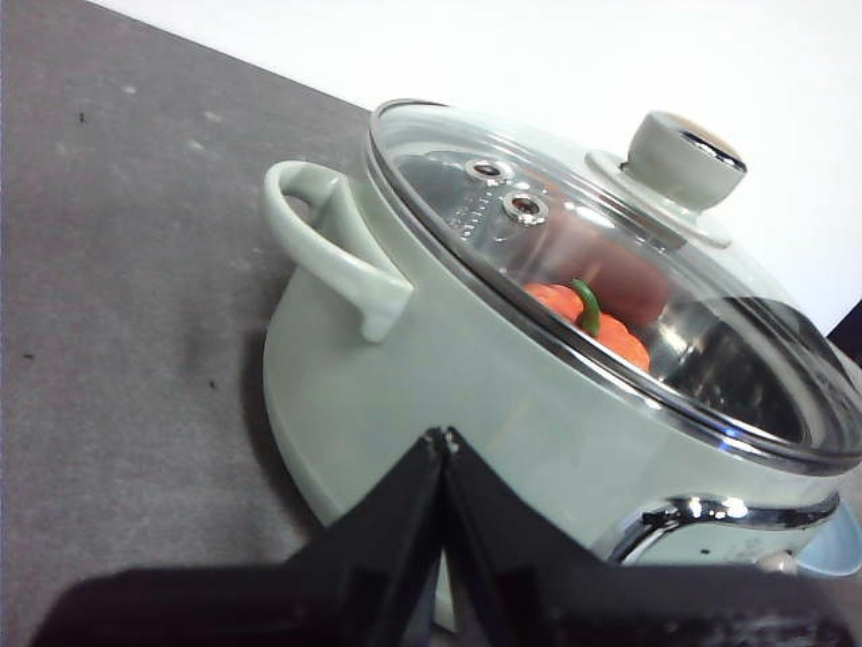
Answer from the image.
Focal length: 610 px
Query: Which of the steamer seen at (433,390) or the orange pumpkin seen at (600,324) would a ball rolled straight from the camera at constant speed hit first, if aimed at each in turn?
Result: The steamer.
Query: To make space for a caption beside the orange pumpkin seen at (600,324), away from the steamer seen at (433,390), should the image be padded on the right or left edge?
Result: Right.
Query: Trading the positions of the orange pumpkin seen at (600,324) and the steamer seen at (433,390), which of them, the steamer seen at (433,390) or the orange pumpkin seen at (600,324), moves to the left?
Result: The orange pumpkin.
